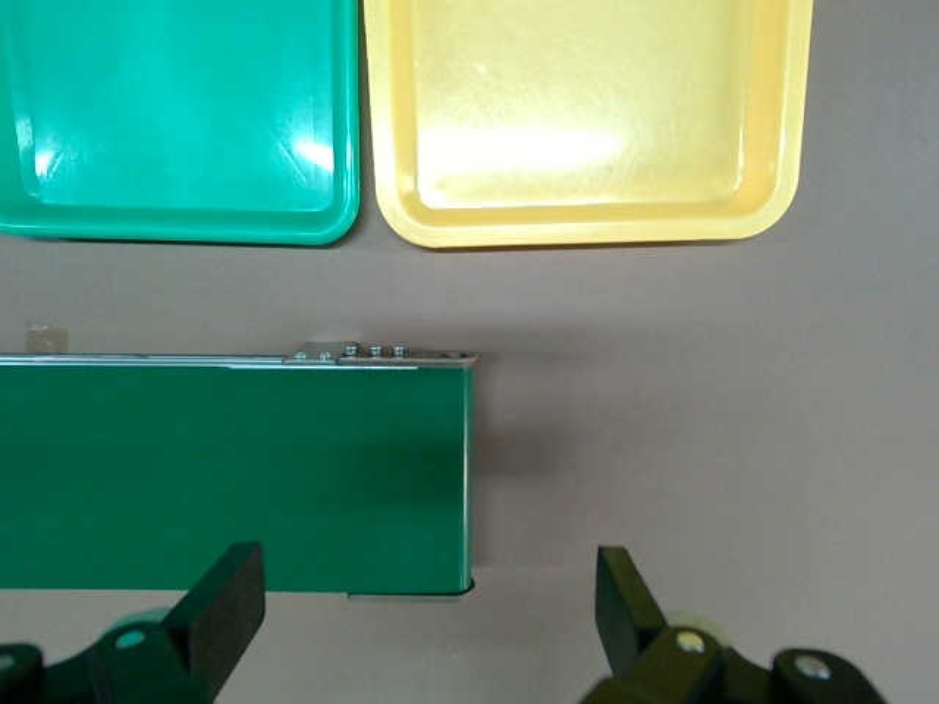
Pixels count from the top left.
**Does aligning the hand with the green tray near <178, 226> involve moving right? Return a boolean.**
False

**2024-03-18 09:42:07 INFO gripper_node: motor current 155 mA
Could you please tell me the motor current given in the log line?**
The logged motor current is 155 mA.

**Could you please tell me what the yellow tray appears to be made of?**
The yellow tray appears to be made of shiny plastic.

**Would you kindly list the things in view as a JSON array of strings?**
["green tray", "yellow tray", "dark green rectangular panel with metal edging", "black gripper fingers", "grey surface"]

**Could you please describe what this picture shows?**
A pair of black gripper fingers reaches over a grey surface that holds a green tray, a yellow tray and a dark green rectangular object with metal edging.

**What vertical correction in the tool frame aligns the tool tip with the green tray near <178, 226>? Use a full sentence.**
In the wrist camera image, the vertical offset of the green tray near <178, 226> from the gripper's pointing line is 0.119 m up.

**The yellow tray near <587, 226> is to the right of the end effector, true? Return a boolean.**
True

